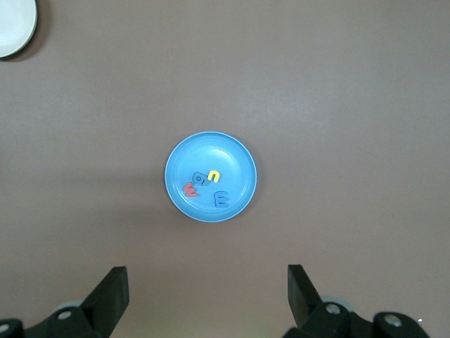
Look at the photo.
**Question:** How far is the yellow n-shaped letter from my fingertips in meters? Leave out the unit.
**Answer:** 0.441

